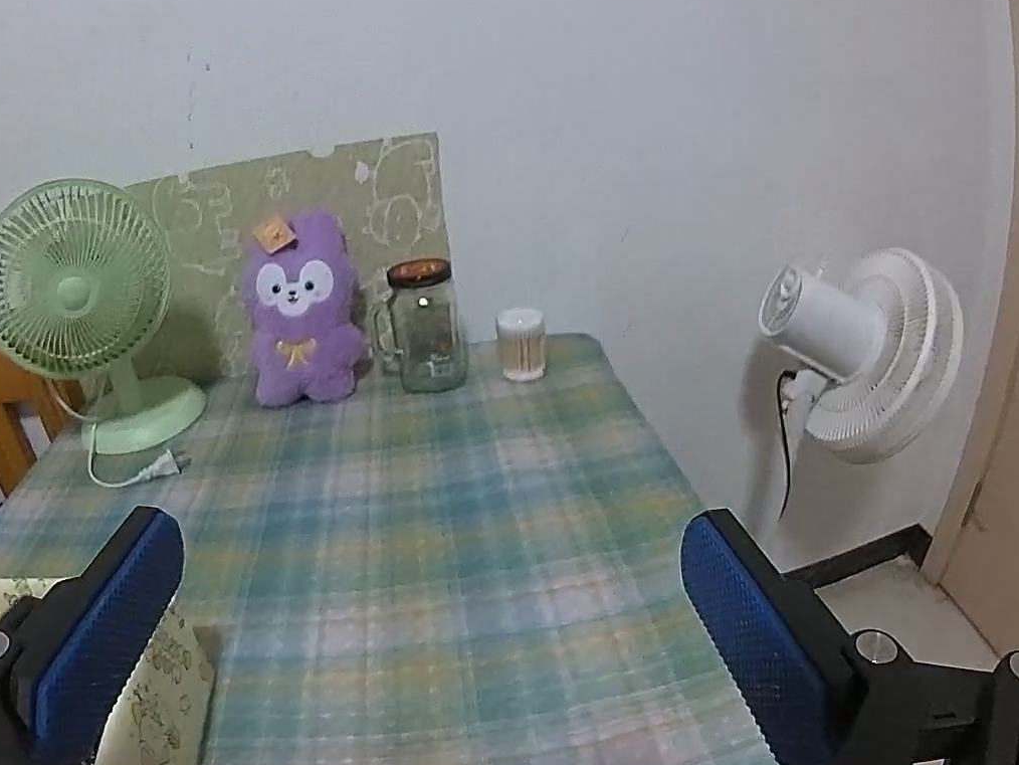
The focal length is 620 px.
**Express, in the camera's frame, the shift needed to bring the purple plush at (297, 294) to the location of the white floor fan at (878, 343): left/right, up/down, forward/back.
(A) 70 cm to the left, 6 cm down, 7 cm back (B) 70 cm to the right, 6 cm up, 7 cm back (C) 70 cm to the right, 6 cm down, 7 cm back (D) 70 cm to the left, 6 cm up, 7 cm back**
C

**I'm curious, is the purple plush narrower than 29 cm?
(A) No (B) Yes**
B

